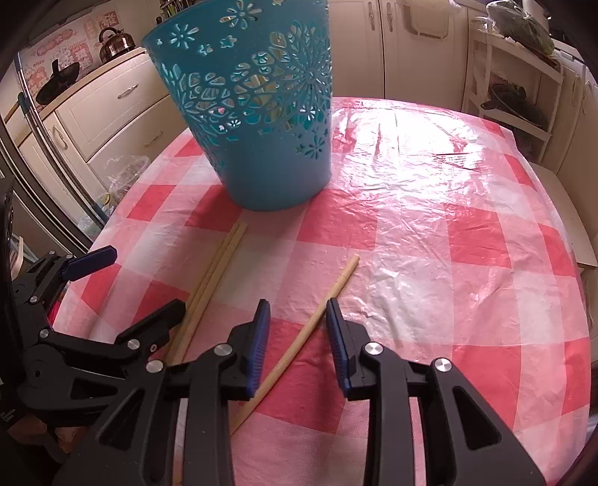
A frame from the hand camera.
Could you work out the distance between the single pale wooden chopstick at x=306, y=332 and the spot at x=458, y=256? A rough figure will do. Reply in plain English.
They're about 4 in apart.
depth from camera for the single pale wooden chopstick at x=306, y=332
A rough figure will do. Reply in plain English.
Its depth is about 5 in.
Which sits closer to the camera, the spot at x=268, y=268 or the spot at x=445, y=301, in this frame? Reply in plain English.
Looks like the spot at x=445, y=301.
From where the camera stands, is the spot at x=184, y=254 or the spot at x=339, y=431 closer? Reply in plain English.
Pretty sure it's the spot at x=339, y=431.
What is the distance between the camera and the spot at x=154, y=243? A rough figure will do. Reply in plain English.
That's 7 in.
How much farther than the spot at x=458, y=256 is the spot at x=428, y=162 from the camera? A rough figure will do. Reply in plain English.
2 in farther.
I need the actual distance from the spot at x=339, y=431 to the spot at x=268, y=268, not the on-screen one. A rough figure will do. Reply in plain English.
~4 in
